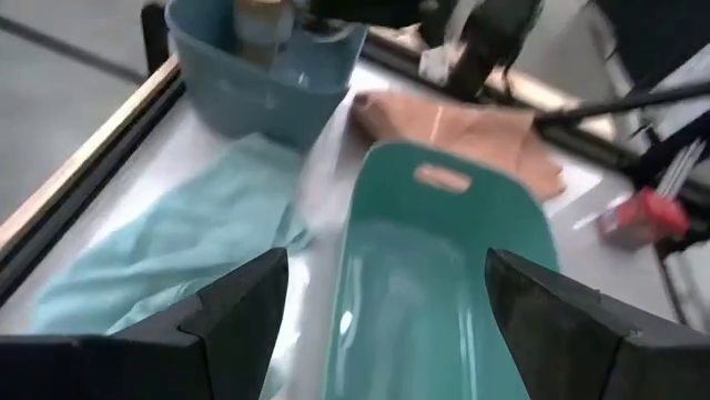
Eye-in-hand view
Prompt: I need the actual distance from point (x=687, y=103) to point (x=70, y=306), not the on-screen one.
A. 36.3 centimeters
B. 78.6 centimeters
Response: B

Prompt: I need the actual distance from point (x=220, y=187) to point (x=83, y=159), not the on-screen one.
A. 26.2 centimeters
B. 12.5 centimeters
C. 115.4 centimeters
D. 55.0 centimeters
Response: B

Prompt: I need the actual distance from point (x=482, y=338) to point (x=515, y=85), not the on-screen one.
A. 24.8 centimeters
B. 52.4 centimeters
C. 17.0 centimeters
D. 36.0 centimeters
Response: B

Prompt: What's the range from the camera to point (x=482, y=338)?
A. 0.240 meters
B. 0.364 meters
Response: B

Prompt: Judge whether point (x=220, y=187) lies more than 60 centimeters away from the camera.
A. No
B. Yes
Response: A

